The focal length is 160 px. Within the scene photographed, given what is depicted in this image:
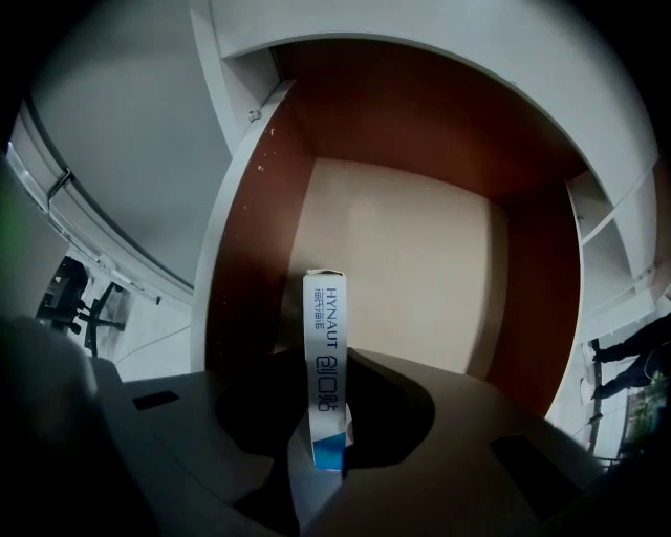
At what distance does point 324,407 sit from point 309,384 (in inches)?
0.80

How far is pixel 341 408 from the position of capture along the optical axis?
0.278ft

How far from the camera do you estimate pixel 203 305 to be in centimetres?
7.0

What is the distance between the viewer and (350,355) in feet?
0.306

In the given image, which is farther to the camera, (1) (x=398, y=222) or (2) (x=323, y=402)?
(1) (x=398, y=222)

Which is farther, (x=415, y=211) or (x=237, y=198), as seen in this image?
(x=415, y=211)

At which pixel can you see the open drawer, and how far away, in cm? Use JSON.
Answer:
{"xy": [419, 252], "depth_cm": 15.1}

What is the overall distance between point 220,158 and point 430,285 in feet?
2.345

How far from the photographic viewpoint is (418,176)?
0.520ft

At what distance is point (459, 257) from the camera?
0.148m

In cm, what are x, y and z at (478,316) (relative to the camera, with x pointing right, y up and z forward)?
(16.5, -5.2, 14.0)

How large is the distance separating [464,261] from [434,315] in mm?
71

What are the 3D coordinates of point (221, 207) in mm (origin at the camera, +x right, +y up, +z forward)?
(-63, 36, 75)

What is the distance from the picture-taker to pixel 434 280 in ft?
0.482

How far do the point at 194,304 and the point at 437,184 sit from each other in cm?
25.1

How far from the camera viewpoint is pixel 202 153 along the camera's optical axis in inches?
13.86

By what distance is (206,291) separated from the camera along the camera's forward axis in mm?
70

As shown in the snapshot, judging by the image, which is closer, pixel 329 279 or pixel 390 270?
pixel 329 279
